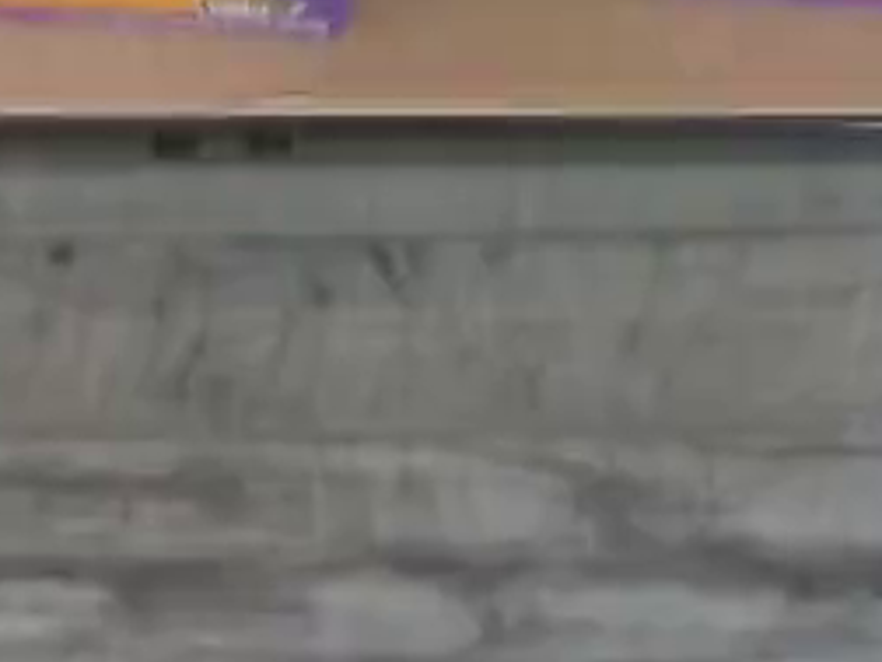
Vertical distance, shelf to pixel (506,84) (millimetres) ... 0
